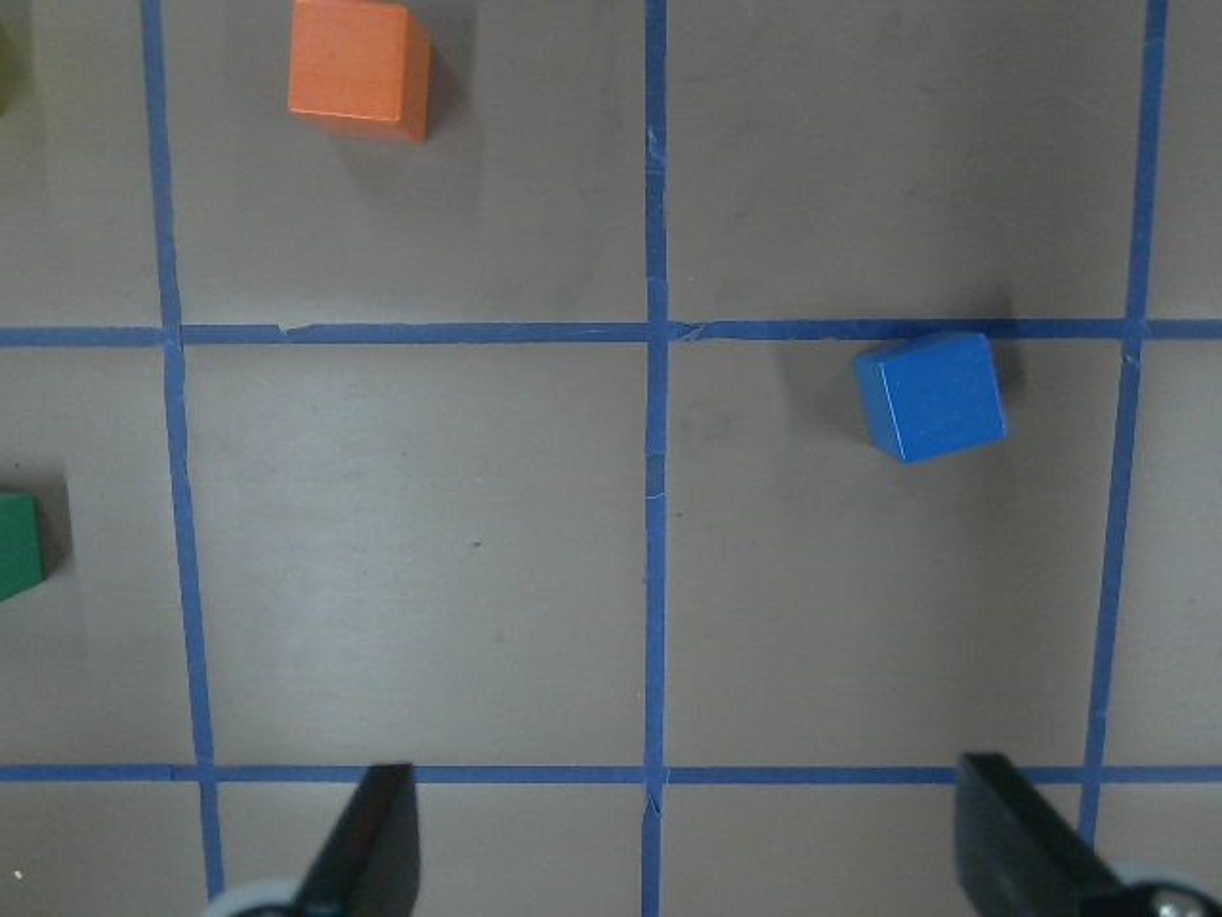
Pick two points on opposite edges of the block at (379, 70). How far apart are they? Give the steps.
True size ≈ 6.2 cm
Edges: (291, 65), (429, 73)
Size in the image = √((429 - 291)² + (73 - 65)²) = 138 px
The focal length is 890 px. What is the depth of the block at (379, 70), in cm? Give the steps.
Distance from the camera = focal length × true size / size in the image = 890 × 6.2 / 138 = 40.0 cm
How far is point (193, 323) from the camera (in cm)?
44.8
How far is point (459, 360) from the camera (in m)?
0.450
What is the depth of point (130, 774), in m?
0.484
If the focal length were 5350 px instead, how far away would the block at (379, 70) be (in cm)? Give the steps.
Distance from the camera = focal length × true size / size in the image = 5350 × 6.2 / 138 = 240.4 cm
